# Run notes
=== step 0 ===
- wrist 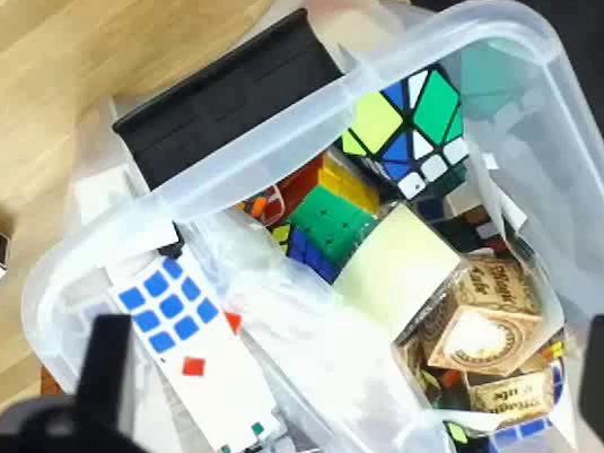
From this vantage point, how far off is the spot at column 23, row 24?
59.4 cm
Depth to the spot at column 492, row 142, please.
54.6 cm
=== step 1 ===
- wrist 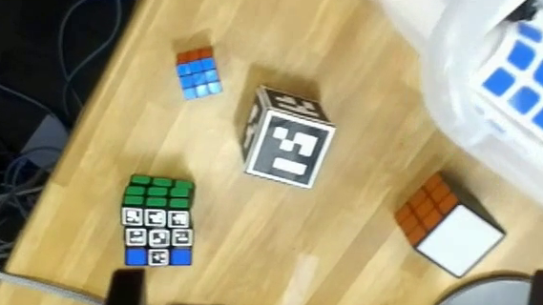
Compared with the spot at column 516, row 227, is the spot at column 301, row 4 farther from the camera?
No
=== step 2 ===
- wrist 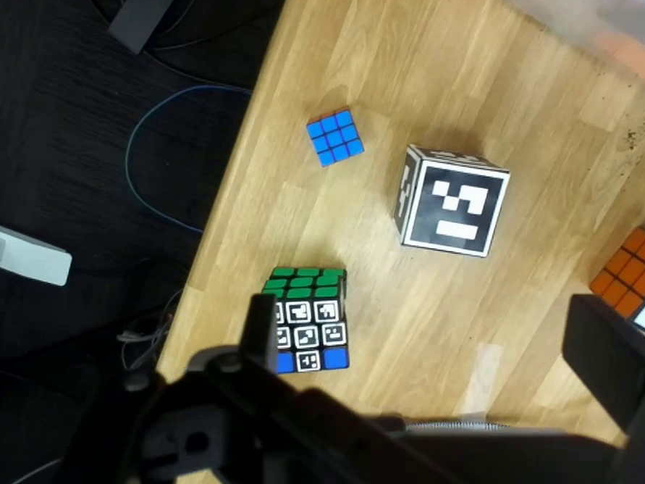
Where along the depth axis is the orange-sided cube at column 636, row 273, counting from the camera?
35.9 cm
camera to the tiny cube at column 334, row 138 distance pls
33.8 cm
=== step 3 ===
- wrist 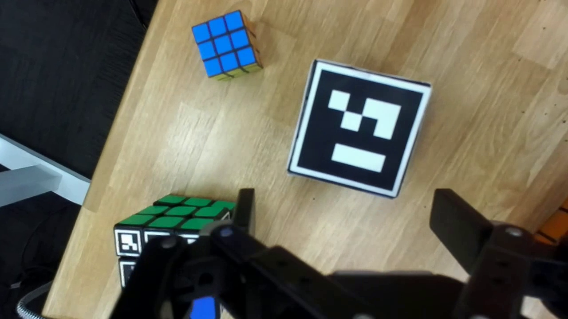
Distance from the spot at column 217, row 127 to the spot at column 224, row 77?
3.5 cm
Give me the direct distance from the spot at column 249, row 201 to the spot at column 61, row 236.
119.6 cm
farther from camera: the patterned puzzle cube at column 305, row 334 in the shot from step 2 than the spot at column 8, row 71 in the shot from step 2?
No
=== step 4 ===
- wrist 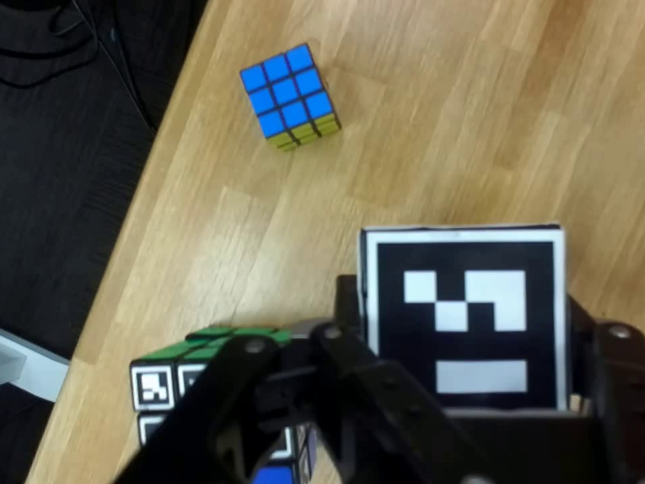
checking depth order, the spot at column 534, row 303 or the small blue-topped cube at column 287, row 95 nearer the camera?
The spot at column 534, row 303
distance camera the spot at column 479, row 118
20.4 cm
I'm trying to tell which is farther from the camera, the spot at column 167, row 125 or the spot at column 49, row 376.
The spot at column 49, row 376
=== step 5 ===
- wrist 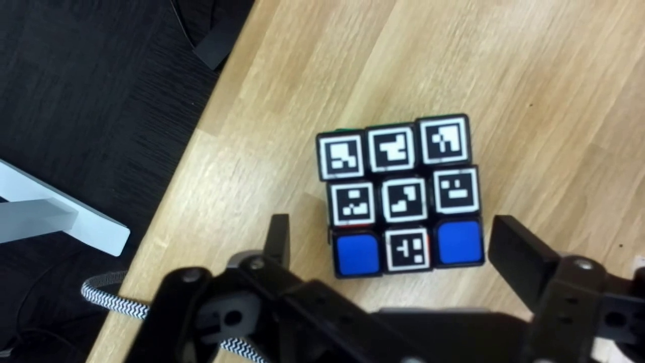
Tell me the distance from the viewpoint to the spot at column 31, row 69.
98.1 cm
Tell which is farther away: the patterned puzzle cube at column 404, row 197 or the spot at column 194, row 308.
The patterned puzzle cube at column 404, row 197
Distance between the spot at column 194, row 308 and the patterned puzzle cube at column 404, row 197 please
7.8 cm
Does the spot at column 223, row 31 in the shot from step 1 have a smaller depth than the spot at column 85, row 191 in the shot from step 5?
Yes
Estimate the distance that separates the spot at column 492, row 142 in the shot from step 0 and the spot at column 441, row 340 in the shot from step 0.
13.8 cm
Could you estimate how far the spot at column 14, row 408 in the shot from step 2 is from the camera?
127.6 cm
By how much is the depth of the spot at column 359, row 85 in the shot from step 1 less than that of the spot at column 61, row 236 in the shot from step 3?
48.0 cm
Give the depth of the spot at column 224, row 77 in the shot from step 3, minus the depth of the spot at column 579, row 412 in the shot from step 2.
-23.4 cm
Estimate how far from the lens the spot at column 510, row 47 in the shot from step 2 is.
34.6 cm
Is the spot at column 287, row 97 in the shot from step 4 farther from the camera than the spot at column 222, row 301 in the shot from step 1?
No
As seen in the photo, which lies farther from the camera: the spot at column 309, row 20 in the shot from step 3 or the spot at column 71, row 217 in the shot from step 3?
The spot at column 71, row 217 in the shot from step 3
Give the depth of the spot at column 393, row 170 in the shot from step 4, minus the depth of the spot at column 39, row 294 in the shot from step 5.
-77.7 cm
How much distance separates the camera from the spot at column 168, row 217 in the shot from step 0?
42.5 cm
